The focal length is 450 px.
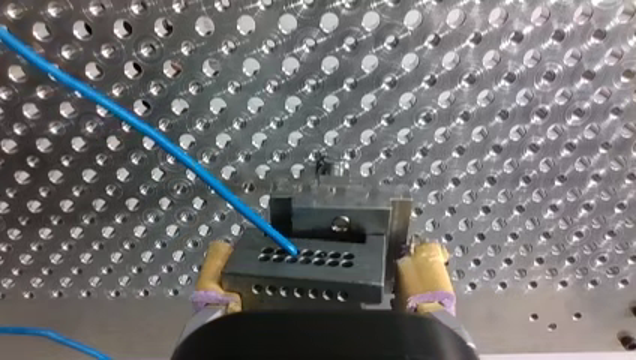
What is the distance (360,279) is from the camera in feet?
0.40

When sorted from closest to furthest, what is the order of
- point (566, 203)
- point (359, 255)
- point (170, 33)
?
point (359, 255)
point (170, 33)
point (566, 203)

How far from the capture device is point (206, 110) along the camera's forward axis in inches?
9.59

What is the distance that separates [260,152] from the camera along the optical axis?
0.26 meters

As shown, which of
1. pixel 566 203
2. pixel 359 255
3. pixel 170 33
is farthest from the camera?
pixel 566 203

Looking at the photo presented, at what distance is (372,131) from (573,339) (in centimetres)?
22.9

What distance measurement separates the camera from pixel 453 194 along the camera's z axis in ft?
0.89

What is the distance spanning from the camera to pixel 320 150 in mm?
256

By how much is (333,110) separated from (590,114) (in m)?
0.14

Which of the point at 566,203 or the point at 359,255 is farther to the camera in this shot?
the point at 566,203

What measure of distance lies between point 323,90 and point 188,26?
74 mm

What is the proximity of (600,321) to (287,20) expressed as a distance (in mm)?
300

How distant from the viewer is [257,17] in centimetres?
22.0

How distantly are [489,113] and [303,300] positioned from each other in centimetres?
16.9

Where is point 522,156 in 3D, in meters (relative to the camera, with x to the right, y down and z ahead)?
(0.115, -0.020, 0.257)

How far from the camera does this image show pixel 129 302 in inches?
12.38

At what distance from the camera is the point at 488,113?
0.24 m

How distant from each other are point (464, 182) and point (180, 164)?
16.5 cm

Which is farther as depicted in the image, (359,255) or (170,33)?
(170,33)

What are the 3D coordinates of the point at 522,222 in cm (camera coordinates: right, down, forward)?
(12.6, 1.9, 28.0)

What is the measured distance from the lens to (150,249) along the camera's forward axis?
0.29m

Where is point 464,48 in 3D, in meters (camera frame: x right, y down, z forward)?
(0.072, -0.072, 0.227)
